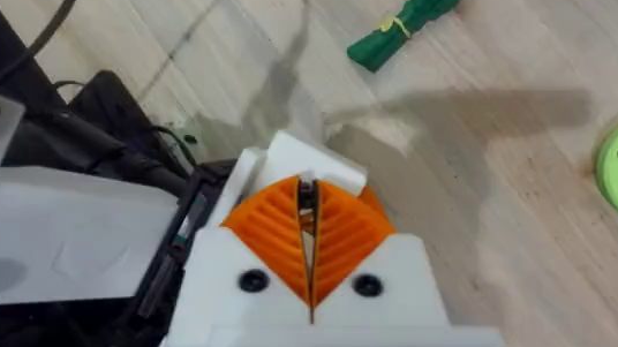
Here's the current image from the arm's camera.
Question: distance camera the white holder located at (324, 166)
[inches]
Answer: That's 8.4 in.

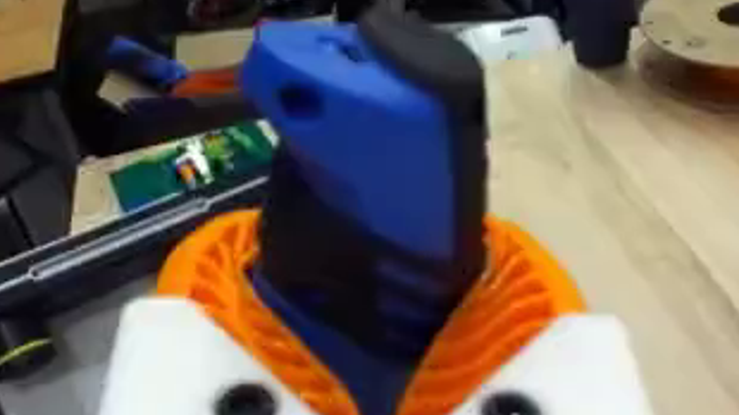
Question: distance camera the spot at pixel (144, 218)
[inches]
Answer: That's 11.2 in.

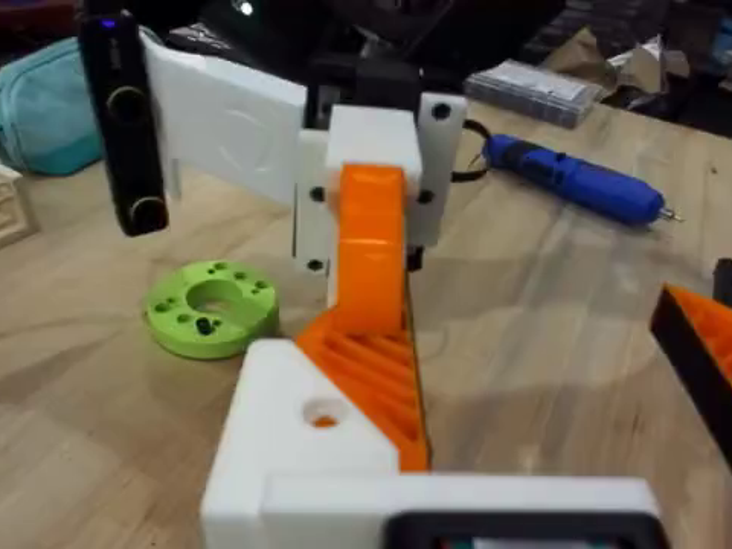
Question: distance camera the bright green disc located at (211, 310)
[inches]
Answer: That's 16.2 in.

